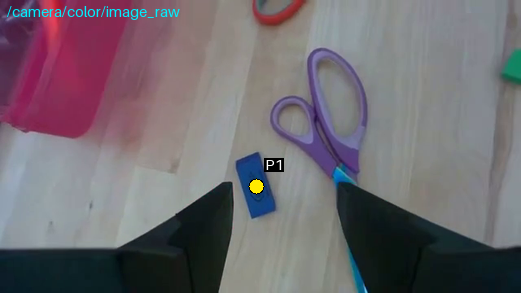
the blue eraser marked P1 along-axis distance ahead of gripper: 9 centimetres
